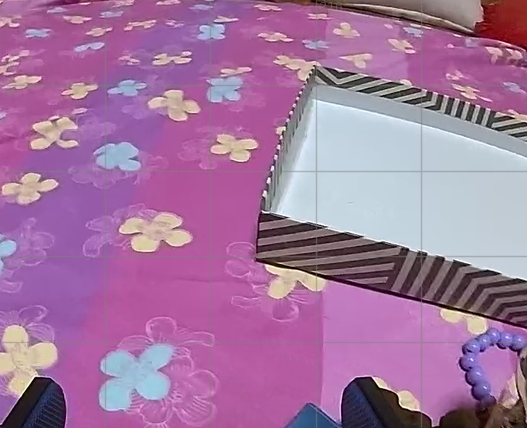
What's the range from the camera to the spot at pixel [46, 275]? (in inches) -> 9.4 inches
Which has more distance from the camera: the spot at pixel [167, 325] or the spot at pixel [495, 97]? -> the spot at pixel [495, 97]
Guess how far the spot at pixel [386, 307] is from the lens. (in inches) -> 9.6 inches
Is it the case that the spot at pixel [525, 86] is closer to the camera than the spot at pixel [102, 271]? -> no
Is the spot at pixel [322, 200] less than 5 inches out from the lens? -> no
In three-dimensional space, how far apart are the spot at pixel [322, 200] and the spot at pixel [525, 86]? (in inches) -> 18.9 inches
